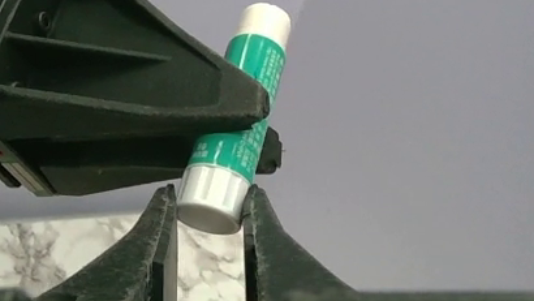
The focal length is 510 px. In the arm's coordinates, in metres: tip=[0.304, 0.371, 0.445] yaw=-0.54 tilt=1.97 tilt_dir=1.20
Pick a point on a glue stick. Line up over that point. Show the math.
Glue stick: at (218, 176)
Going straight down, the gripper lands at: (218, 201)
Gap right in the image ≈ -0.004 m
Gap up in the image ≈ -0.008 m (measured in the arm's xy plane; from this camera angle, the point appears above the landing spot)
Image right, in the arm's axes = (cos(yaw), sin(yaw)) = (cos(-0.54), sin(-0.54)) = (0.858, -0.514)
Image up, in the arm's axes = (-sin(yaw), cos(yaw)) = (0.514, 0.858)
Move = gap right × image right + gap up × image up = -0.004 × (0.858, -0.514) + (-0.008) × (0.514, 0.858) = (-0.008, -0.005) m
Target = tip + move = (0.304, 0.371) + (-0.008, -0.005) = (0.296, 0.366) m
Length of the move = √((-0.008)² + (-0.005)²) = 0.009 m
Lined up before the move (within 0.02 m)? 0.009 < 0.02, so yes
